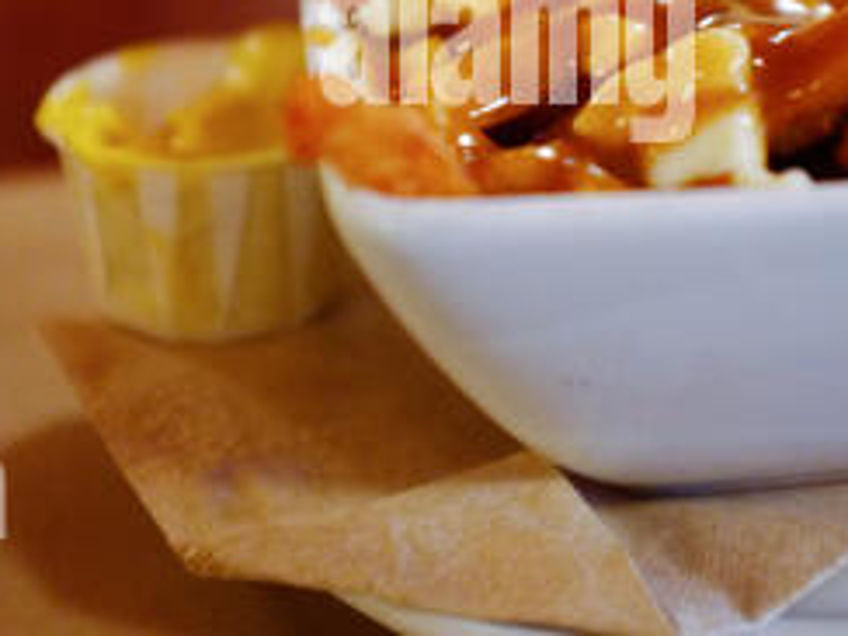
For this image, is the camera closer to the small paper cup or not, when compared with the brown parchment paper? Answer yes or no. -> No
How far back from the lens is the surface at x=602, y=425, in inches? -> 18.2 inches
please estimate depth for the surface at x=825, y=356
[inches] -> 17.9 inches
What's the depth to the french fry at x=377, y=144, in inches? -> 17.7 inches
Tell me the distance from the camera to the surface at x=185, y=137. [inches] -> 22.5 inches
